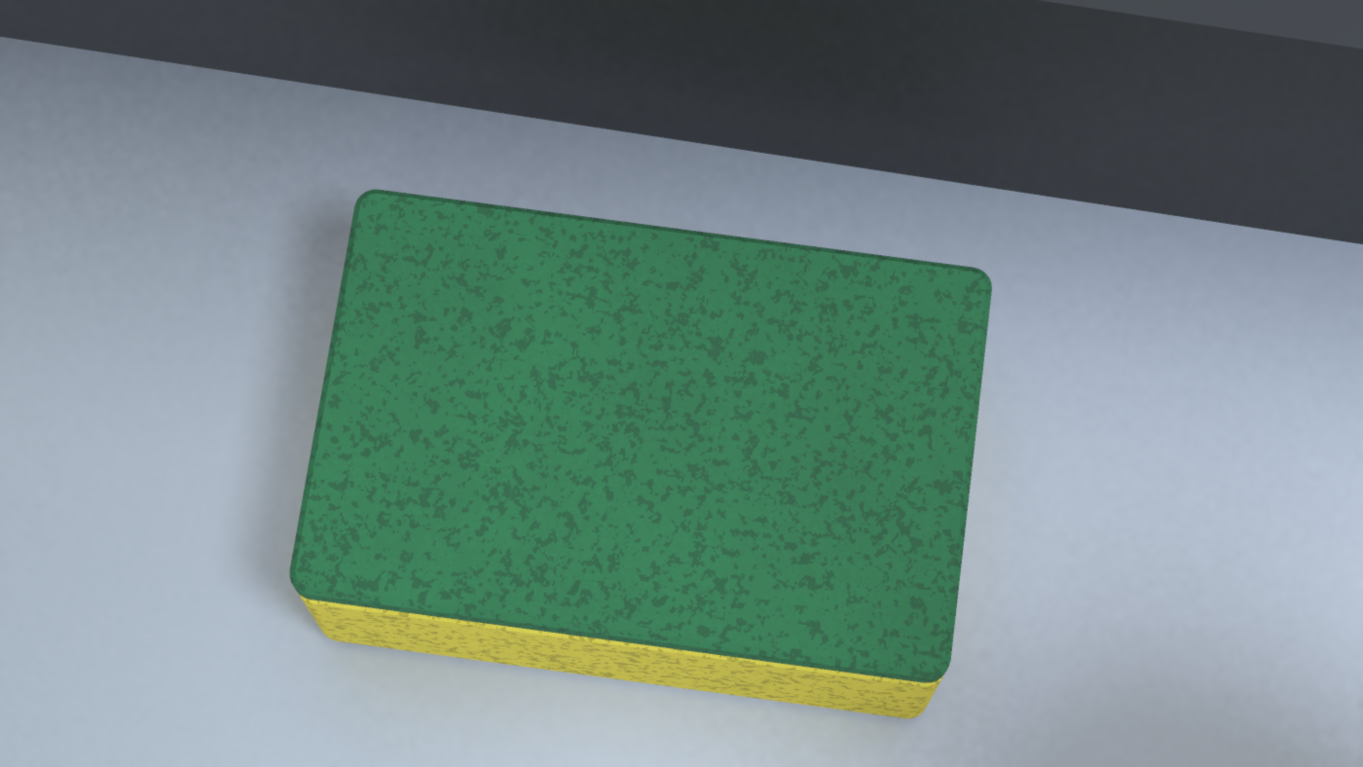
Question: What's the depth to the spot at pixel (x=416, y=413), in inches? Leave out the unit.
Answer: 15.8

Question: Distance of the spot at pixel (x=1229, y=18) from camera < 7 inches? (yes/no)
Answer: No.

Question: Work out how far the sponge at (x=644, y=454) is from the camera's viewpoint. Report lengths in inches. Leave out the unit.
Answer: 15.8

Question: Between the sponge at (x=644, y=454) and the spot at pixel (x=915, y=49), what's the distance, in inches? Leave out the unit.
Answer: 2.8

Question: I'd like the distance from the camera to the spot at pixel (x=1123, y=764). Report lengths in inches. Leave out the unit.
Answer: 16.9

